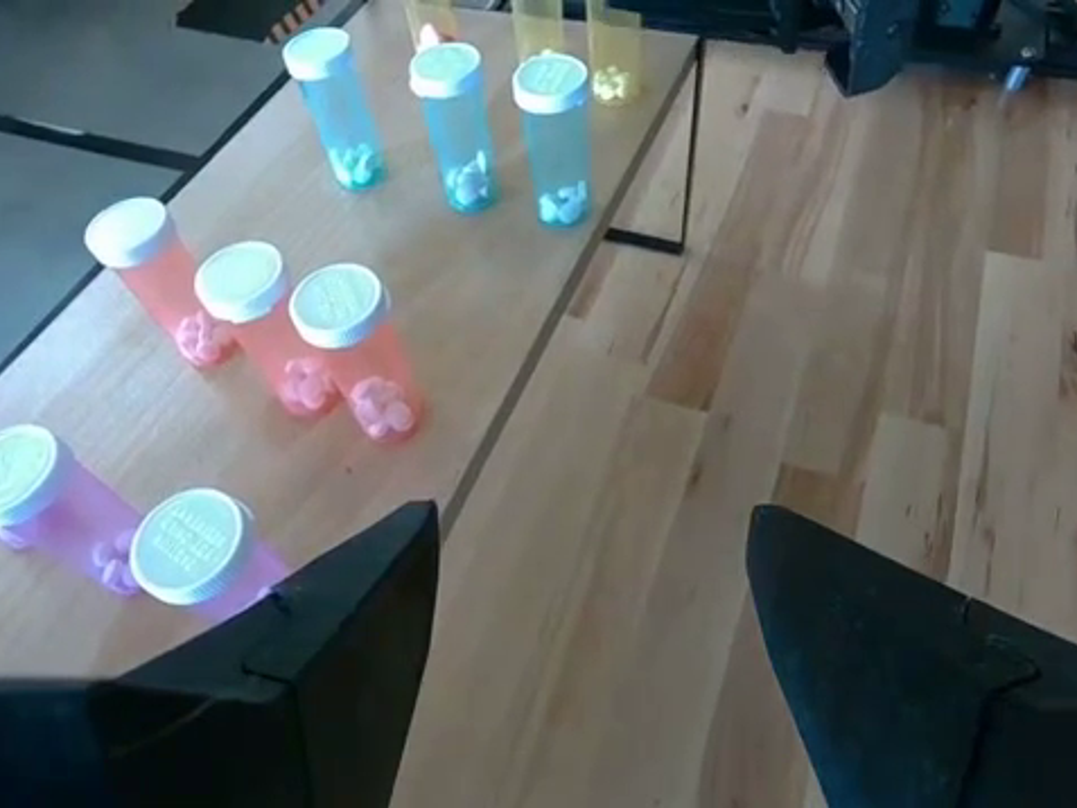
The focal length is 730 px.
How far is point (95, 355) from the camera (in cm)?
28.5
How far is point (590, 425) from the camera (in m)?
0.41
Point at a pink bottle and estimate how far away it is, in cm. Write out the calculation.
Pixel: (134, 240)
Endpoints: (108, 208), (234, 347)
Span in the image = sqrt((234 - 108)**2 + (347 - 208)**2) = 188 px
Physical span ~ 6.4 cm
Distance from the camera = focal length * physical span / span in the image = 730 * 6.4 / 188 = 24.9 cm
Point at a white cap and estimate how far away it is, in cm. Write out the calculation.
Pixel: (244, 285)
Endpoints: (200, 303), (283, 262)
Span in the image = sqrt((283 - 200)**2 + (303 - 262)**2) = 93 px
Physical span ~ 2.7 cm
Distance from the camera = focal length * physical span / span in the image = 730 * 2.7 / 93 = 21.2 cm
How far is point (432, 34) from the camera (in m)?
0.36
